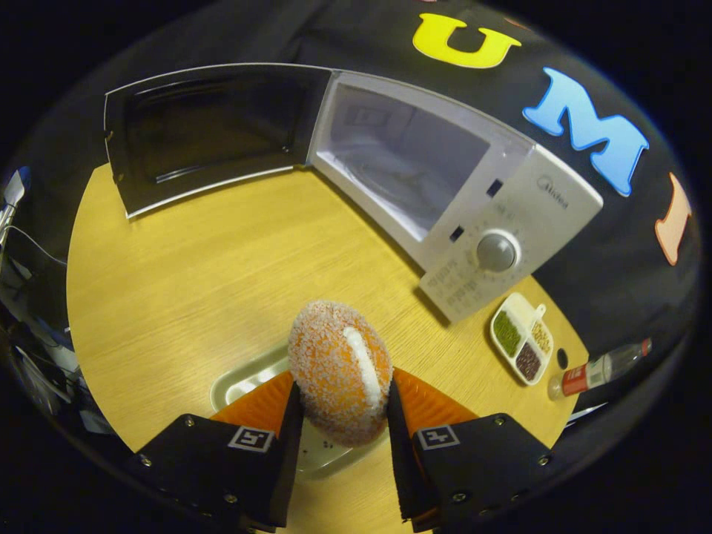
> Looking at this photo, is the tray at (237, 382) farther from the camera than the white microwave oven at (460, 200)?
No.
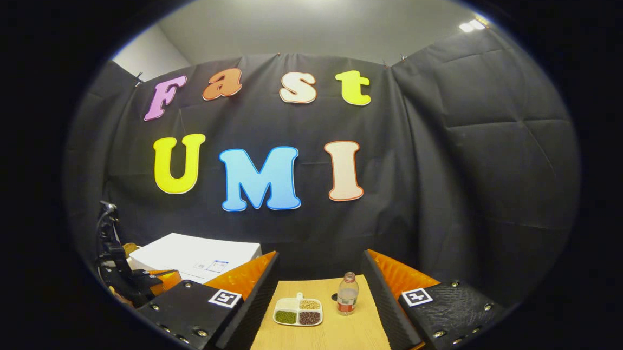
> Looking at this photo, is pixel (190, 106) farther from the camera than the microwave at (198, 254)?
Yes.
